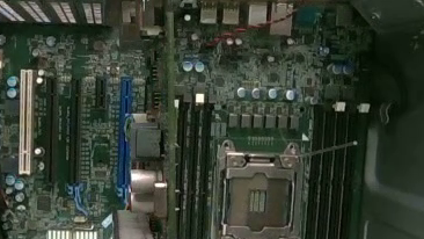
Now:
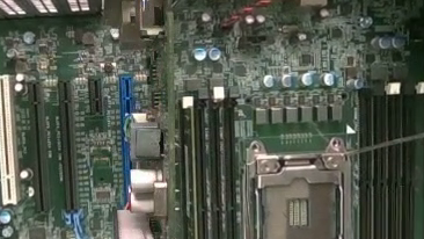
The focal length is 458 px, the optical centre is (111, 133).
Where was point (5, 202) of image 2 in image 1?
[20, 172]
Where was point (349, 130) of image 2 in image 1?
[304, 137]
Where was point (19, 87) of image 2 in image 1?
[39, 80]
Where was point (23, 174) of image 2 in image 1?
[37, 151]
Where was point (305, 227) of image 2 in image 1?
[262, 214]
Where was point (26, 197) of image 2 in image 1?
[37, 170]
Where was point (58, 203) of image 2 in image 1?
[63, 177]
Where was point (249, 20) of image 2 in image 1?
[229, 42]
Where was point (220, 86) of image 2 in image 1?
[202, 93]
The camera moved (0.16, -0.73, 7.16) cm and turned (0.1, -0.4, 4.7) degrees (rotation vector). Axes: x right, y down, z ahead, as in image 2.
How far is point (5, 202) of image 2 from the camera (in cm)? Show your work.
Match in image 1: (20, 172)
Lens distortion: small
Corrected for the turn = (20, 172) rotated by (-0.1, 0.4, -4.7) degrees = (27, 180)
Shift in x = 27 - 5 = 22 px
Pixels from centre = 27 - 111 = -84 px
Depth = (focal length * move right - pixels from centre * move ahead) / shift = (458 * 0.16 - (-84) * 7.16) / 22 = (73.28 - (-601.44)) / 22 = 674.72 / 22 = 30.7 cm
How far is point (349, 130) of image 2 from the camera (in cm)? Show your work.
Match in image 1: (304, 137)
Lens distortion: small
Corrected for the turn = (304, 137) rotated by (-0.1, 0.4, -4.7) degrees = (307, 122)
Shift in x = 307 - 349 = -42 px
Pixels from centre = 307 - 111 = 196 px
Depth = (focal length * move right - pixels from centre * move ahead) / shift = (458 * 0.16 - 196 * 7.16) / (-42) = (73.28 - 1403.36) / (-42) = -1330.08 / (-42) = 31.7 cm
